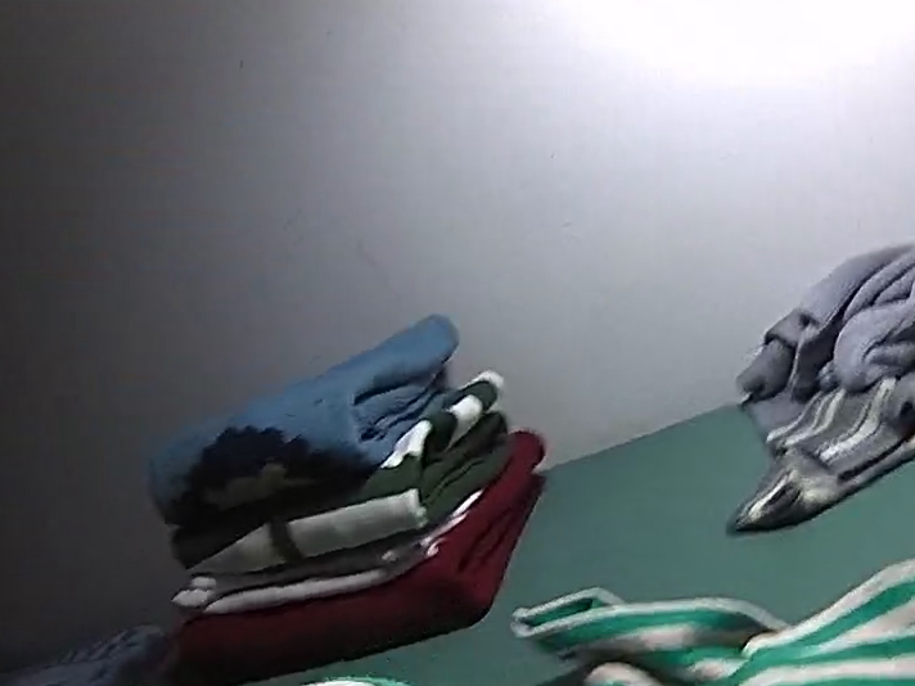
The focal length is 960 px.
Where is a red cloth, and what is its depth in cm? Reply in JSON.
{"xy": [455, 585], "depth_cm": 62.1}
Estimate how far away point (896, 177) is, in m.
0.580
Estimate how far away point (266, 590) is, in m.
0.703
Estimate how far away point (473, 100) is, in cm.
68.9
